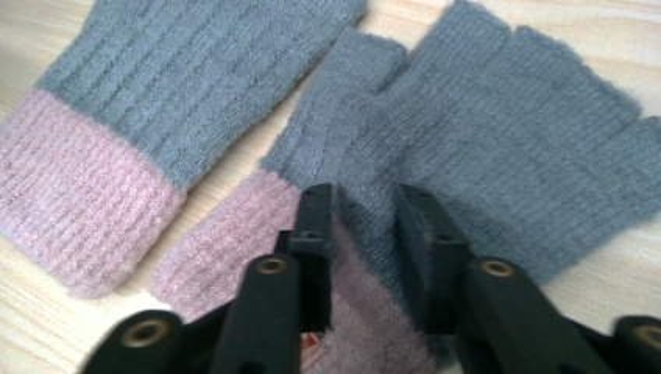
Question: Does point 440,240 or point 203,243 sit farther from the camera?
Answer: Point 203,243, I'd say.

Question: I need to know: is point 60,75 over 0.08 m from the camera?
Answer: Yes.

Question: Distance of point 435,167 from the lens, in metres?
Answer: Maybe 0.088 m.

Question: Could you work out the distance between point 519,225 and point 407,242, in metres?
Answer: approx 0.028 m

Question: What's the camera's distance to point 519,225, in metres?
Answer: 0.081 m, roughly.

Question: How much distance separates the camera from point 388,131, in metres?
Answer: Depth: 0.092 m.

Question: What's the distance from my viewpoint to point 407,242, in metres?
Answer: Around 0.079 m.

